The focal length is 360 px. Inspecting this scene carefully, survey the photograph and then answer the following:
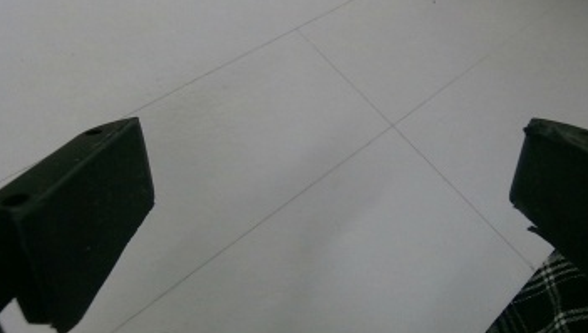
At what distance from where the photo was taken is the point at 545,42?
0.842 feet

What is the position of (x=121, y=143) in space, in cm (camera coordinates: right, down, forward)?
(-3.8, -0.5, 8.1)

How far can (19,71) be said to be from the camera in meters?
0.208

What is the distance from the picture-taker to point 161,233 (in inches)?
6.94

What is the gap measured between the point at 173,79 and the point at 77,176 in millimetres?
160

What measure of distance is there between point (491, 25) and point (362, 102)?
5.02 inches

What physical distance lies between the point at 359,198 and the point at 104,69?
163mm

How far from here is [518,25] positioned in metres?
0.261

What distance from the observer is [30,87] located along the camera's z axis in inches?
8.04

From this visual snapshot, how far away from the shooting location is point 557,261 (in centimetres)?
18.4

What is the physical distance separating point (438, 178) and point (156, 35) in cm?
19.0

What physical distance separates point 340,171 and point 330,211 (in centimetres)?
2.4

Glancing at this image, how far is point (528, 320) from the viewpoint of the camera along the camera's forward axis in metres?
0.172

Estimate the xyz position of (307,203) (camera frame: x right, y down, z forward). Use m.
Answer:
(0.007, 0.019, 0.189)

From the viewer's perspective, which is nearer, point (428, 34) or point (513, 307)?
point (513, 307)

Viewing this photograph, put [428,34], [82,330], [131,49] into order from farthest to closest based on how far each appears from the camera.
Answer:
1. [428,34]
2. [131,49]
3. [82,330]

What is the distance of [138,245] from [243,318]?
60 millimetres

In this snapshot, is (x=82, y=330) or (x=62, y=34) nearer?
(x=82, y=330)

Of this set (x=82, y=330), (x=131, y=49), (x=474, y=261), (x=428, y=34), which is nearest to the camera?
(x=82, y=330)

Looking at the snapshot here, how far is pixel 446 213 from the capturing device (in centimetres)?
19.3

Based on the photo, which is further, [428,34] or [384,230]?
[428,34]

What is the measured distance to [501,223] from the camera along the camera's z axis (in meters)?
0.193

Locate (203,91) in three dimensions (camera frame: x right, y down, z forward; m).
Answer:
(-0.052, -0.044, 0.213)
